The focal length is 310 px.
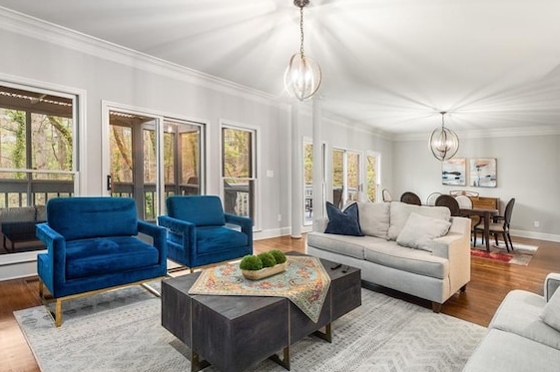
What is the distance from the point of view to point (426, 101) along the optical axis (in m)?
5.96

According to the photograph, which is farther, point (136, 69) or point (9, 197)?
point (136, 69)

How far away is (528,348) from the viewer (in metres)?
1.31

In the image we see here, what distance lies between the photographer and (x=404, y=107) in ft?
21.1

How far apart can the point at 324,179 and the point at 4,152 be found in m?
5.48

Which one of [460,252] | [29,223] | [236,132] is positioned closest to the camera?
[460,252]

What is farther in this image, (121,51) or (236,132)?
(236,132)

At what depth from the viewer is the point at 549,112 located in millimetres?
6232

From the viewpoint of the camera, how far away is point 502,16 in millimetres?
2989

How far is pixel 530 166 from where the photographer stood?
7.52m

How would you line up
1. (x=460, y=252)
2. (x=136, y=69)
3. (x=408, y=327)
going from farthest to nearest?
(x=136, y=69) → (x=460, y=252) → (x=408, y=327)

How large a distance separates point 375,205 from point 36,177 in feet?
12.8

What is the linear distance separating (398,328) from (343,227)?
1471 mm

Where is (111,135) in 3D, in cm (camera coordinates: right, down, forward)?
(-220, -66, 412)

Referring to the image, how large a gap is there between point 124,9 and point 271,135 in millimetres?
3361

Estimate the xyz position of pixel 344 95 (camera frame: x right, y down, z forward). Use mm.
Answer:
(1193, -1667, 5781)

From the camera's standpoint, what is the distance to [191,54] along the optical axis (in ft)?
13.5

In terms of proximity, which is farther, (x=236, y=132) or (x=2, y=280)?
(x=236, y=132)

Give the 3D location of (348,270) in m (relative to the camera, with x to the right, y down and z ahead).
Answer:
(0.53, 0.65, 2.38)

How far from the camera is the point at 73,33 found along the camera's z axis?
11.8 feet

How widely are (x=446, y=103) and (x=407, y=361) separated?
5.47 metres

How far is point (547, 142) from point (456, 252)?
6736 mm

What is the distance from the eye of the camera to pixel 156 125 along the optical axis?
4492 millimetres
